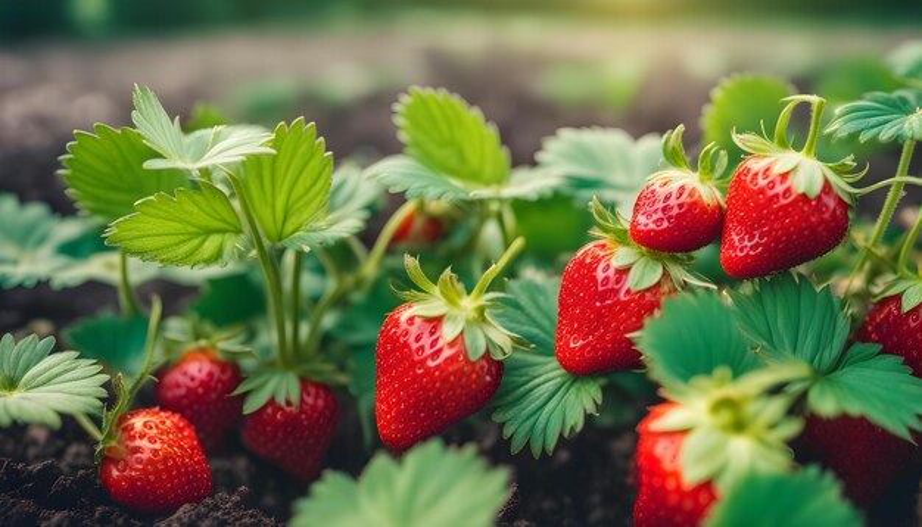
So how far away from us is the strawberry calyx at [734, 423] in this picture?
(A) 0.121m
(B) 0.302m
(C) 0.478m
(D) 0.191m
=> (B)
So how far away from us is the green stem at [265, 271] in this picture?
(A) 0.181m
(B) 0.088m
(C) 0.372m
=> (C)
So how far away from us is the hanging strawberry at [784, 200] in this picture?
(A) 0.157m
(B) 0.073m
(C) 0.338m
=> (C)
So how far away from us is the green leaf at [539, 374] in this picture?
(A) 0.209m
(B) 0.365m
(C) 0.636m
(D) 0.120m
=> (B)
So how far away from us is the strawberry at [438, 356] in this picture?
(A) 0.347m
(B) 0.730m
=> (A)
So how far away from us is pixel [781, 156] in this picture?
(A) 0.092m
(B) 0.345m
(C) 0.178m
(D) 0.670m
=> (B)
